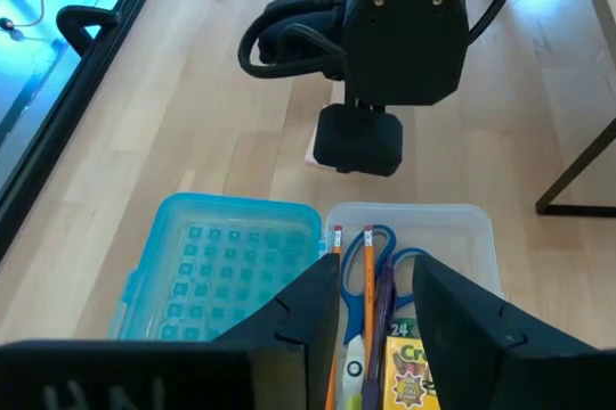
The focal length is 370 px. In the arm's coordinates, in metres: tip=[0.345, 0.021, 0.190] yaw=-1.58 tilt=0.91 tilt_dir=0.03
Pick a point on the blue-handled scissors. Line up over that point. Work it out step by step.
Blue-handled scissors: pixel (353, 297)
Spot straight below the gripper: (372, 369)
Offset right in the picture: about -0.014 m
Offset up in the picture: about 0.055 m
Picture right, in the arm's axes = (cos(yaw), sin(yaw)) = (cos(-1.58), sin(-1.58)) = (-0.009, -1.000)
Picture up, in the arm's axes = (-sin(yaw), cos(yaw)) = (1.000, -0.009)
Move = offset right * picture right + offset up * picture up = -0.014 * (-0.009, -1.000) + 0.055 * (1.000, -0.009) = (0.055, 0.014) m
New position = tip + move = (0.345, 0.021) + (0.055, 0.014) = (0.400, 0.035) m
Length of the move = sqrt(0.055^2 + 0.014^2) = 0.057 m
Already lined up (within 0.02 m)? 0.057 >= 0.02, so no
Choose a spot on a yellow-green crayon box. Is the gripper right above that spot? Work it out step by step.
Yellow-green crayon box: pixel (411, 393)
Spot straight below the gripper: (372, 369)
Offset right in the picture: about 0.024 m
Offset up in the picture: about -0.017 m
Picture right, in the arm's axes = (cos(yaw), sin(yaw)) = (cos(-1.58), sin(-1.58)) = (-0.009, -1.000)
Picture up, in the arm's axes = (-sin(yaw), cos(yaw)) = (1.000, -0.009)
Move = offset right * picture right + offset up * picture up = 0.024 * (-0.009, -1.000) + (-0.017) * (1.000, -0.009) = (-0.017, -0.024) m
New position = tip + move = (0.345, 0.021) + (-0.017, -0.024) = (0.328, -0.003) m
Length of the move = sqrt((-0.017)^2 + (-0.024)^2) = 0.029 m
Lined up (within 0.02 m)? 0.029 >= 0.02, so no
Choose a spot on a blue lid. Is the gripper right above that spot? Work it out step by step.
Blue lid: pixel (231, 248)
Spot straight below the gripper: (372, 369)
Offset right in the picture: about -0.119 m
Offset up in the picture: about 0.100 m
Picture right, in the arm's axes = (cos(yaw), sin(yaw)) = (cos(-1.58), sin(-1.58)) = (-0.009, -1.000)
Picture up, in the arm's axes = (-sin(yaw), cos(yaw)) = (1.000, -0.009)
Move = offset right * picture right + offset up * picture up = -0.119 * (-0.009, -1.000) + 0.100 * (1.000, -0.009) = (0.101, 0.118) m
New position = tip + move = (0.345, 0.021) + (0.101, 0.118) = (0.446, 0.139) m
Length of the move = sqrt(0.101^2 + 0.118^2) = 0.155 m
Lined up (within 0.02 m)? 0.155 >= 0.02, so no
